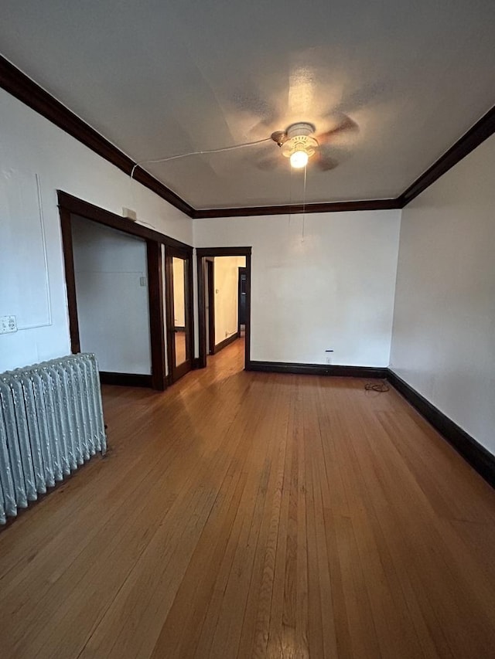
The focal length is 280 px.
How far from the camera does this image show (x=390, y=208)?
400cm

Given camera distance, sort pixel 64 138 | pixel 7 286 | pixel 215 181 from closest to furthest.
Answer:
pixel 7 286
pixel 64 138
pixel 215 181

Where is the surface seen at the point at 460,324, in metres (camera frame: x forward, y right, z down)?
(2.44, 1.84, -0.05)

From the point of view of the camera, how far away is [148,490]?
1920 mm

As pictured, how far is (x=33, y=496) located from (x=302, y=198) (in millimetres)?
4165

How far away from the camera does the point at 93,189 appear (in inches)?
95.1

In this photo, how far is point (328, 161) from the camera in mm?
2809

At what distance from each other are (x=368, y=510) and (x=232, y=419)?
1.55 metres

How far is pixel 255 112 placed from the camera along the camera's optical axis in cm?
202

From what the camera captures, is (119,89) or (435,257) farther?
(435,257)

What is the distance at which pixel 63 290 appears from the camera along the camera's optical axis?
7.10 ft

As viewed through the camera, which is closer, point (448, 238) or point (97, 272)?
point (448, 238)

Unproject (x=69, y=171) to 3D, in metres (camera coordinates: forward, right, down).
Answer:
(2.17, -1.37, -1.22)

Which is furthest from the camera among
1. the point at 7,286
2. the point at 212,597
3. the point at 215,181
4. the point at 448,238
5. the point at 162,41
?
the point at 215,181

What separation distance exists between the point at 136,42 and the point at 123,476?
2.68 m

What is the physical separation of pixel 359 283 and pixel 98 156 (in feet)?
11.6

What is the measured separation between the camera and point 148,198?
3.25m

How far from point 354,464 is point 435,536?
0.67 metres

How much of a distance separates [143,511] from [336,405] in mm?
2328

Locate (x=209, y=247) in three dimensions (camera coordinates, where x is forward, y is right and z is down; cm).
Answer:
(462, -63, -134)

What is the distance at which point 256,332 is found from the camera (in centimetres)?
465

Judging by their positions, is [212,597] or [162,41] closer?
[212,597]

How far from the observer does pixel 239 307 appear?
336 inches
